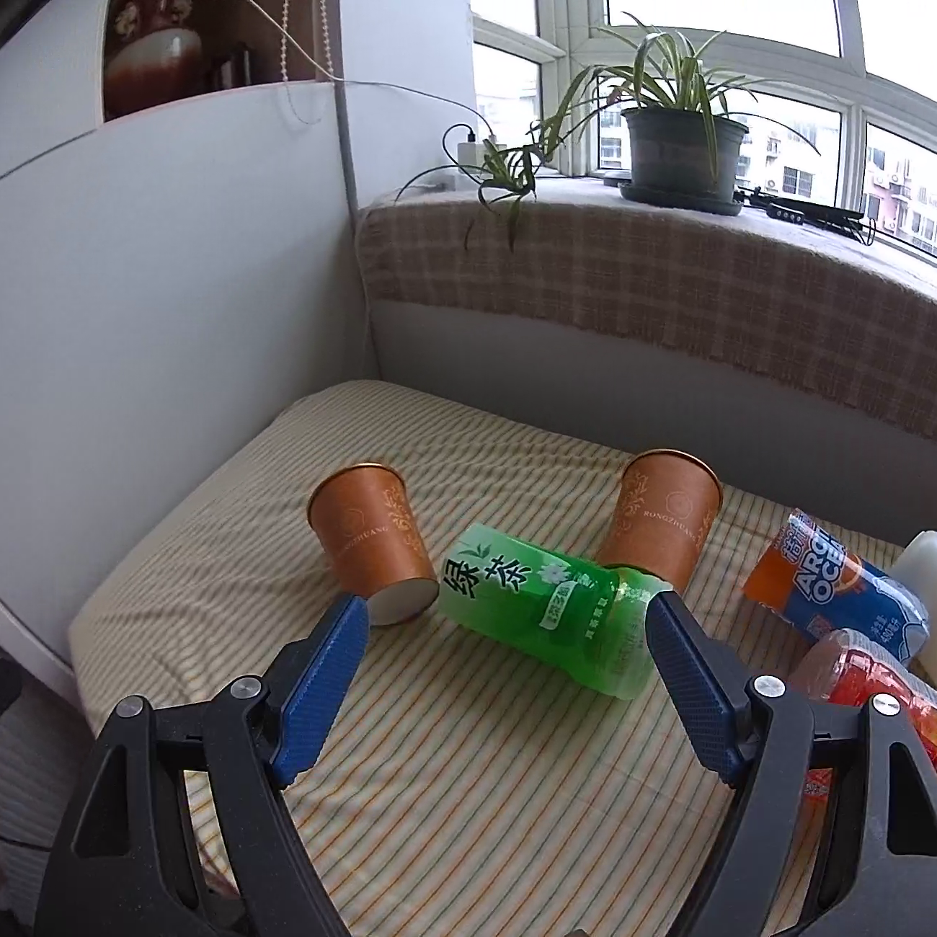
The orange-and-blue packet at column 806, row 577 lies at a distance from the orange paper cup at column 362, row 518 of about 25.7 cm.
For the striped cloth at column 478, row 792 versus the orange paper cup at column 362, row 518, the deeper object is the orange paper cup.
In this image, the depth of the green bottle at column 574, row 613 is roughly 19.6 cm.
